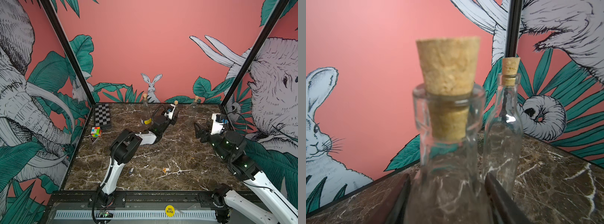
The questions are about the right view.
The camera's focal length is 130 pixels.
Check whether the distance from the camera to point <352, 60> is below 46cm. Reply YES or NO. YES
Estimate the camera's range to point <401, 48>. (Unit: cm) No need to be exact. About 31cm.
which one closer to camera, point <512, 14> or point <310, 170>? Point <310, 170>, it seems.
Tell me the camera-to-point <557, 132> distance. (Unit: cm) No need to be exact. 50cm, roughly.
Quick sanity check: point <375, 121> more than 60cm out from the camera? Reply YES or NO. NO
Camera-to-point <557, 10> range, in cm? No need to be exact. Around 41cm.
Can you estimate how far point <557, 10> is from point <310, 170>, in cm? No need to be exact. I get 78cm.
